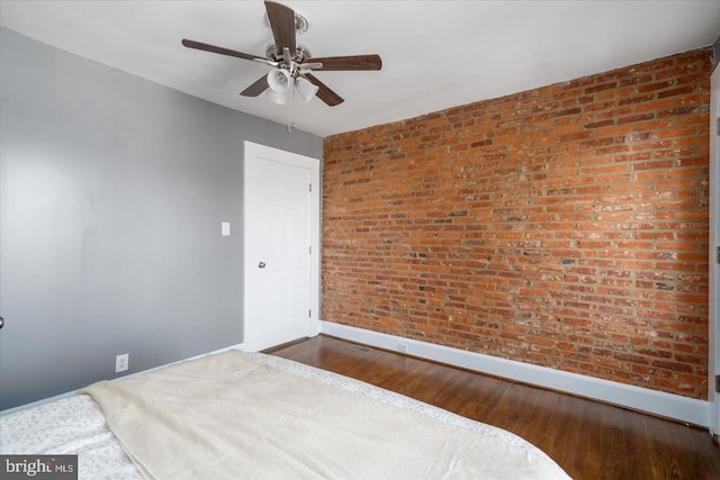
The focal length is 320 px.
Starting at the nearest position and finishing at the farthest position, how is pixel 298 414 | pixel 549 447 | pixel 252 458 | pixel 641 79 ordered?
pixel 252 458 → pixel 298 414 → pixel 549 447 → pixel 641 79

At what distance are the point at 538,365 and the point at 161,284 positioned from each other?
312 centimetres

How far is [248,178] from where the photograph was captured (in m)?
3.20

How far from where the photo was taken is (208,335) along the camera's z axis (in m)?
2.91

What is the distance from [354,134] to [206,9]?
2153 mm

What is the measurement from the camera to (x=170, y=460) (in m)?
0.91

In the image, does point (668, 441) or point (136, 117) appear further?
point (136, 117)

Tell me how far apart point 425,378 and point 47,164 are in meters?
3.15

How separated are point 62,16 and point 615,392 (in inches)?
167

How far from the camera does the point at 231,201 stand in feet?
10.1

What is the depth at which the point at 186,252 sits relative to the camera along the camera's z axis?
2748mm

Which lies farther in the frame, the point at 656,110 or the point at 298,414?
the point at 656,110

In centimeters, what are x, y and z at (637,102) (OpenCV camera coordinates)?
(193, -95, 222)

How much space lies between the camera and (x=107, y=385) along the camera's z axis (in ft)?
4.45

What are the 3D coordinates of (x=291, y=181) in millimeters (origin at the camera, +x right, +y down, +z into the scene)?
(-784, -674, 3684)

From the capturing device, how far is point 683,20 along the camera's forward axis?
70.9 inches

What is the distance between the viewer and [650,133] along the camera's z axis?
2.18 m

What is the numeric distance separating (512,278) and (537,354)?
0.63 metres

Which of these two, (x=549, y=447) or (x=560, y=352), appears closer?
(x=549, y=447)

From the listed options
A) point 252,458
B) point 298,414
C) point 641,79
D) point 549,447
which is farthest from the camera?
point 641,79

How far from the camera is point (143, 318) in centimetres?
249

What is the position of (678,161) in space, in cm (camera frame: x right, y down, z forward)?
(208, -51, 209)

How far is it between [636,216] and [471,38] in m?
1.64
